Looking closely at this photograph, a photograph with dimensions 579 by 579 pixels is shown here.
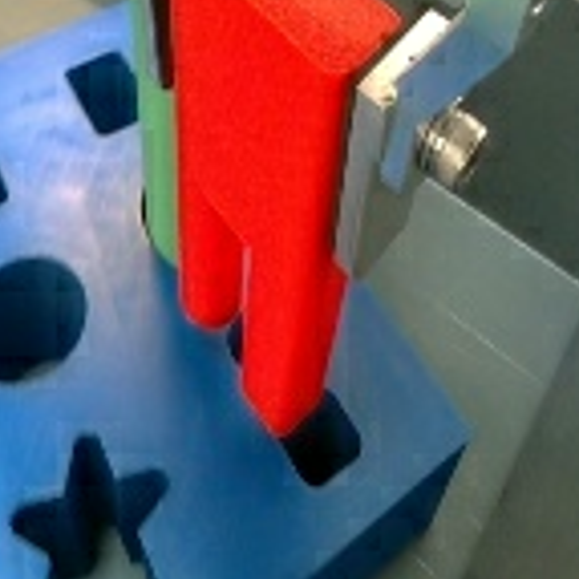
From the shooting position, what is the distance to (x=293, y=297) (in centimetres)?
13.9

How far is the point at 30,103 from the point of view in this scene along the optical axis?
0.876 ft

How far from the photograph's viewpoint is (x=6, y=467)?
0.185m

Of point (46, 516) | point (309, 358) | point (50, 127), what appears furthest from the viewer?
point (50, 127)

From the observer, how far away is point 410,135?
10.4 centimetres

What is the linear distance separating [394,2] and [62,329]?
0.201 meters

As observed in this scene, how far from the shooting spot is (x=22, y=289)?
232 millimetres

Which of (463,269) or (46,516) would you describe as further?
(463,269)

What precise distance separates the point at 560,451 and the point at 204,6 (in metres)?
0.189

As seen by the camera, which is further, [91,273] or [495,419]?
[495,419]

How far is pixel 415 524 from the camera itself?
22.3 cm

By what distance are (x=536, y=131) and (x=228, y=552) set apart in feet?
0.688

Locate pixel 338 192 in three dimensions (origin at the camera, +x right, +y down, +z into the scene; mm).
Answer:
(9, -14, 120)

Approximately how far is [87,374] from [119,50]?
0.453ft

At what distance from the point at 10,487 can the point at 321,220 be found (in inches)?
4.70

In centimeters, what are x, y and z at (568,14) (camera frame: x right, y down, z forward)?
(11.8, -8.8, 27.5)

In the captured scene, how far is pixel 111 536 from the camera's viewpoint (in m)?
0.227

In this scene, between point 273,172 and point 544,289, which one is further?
point 544,289

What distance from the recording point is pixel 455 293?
0.993ft

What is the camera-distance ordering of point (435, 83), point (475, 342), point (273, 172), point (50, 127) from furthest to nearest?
point (475, 342)
point (50, 127)
point (273, 172)
point (435, 83)

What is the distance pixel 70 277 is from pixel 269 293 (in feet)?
0.367

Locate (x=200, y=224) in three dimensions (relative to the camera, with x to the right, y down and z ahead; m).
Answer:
(-0.024, -0.013, 0.167)

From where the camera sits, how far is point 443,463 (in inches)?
7.99
